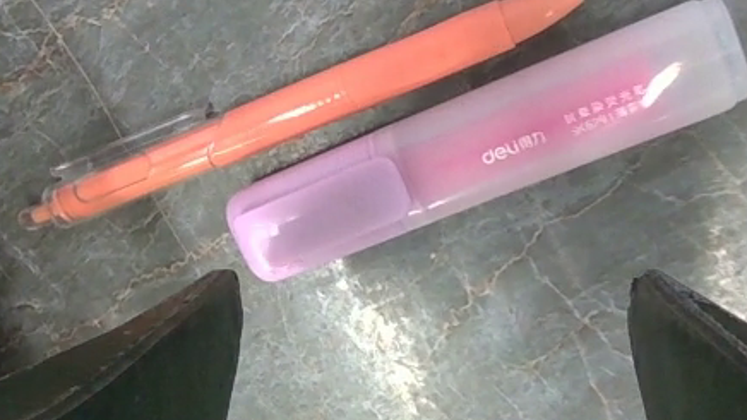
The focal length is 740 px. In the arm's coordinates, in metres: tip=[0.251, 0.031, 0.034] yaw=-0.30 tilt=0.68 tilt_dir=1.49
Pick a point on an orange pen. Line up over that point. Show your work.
Orange pen: pixel (304, 110)
Where the gripper would land: (456, 245)
Error right in the image ≈ -0.035 m
Error up in the image ≈ 0.032 m
Image right, in the arm's axes = (cos(yaw), sin(yaw)) = (cos(-0.30), sin(-0.30)) = (0.955, -0.296)
Image up, in the arm's axes = (-sin(yaw), cos(yaw)) = (0.296, 0.955)
Move = error right · image right + error up · image up = -0.035 · (0.955, -0.296) + 0.032 · (0.296, 0.955) = (-0.024, 0.041) m
New position = tip + move = (0.251, 0.031) + (-0.024, 0.041) = (0.227, 0.072) m
Distance to move = √((-0.024)² + 0.041²) = 0.048 m
Lined up to begin with (within 0.02 m)? 0.048 ≥ 0.02, so no
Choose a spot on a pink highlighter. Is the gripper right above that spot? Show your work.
Pink highlighter: pixel (492, 139)
Where the gripper would land: (456, 245)
Error right in the image ≈ 0.009 m
Error up in the image ≈ 0.028 m
Image right, in the arm's axes = (cos(yaw), sin(yaw)) = (cos(-0.30), sin(-0.30)) = (0.955, -0.296)
Image up, in the arm's axes = (-sin(yaw), cos(yaw)) = (0.296, 0.955)
Move = error right · image right + error up · image up = 0.009 · (0.955, -0.296) + 0.028 · (0.296, 0.955) = (0.017, 0.024) m
New position = tip + move = (0.251, 0.031) + (0.017, 0.024) = (0.268, 0.055) m
Distance to move = √(0.017² + 0.024²) = 0.029 m
Lined up (within 0.02 m)? 0.029 ≥ 0.02, so no
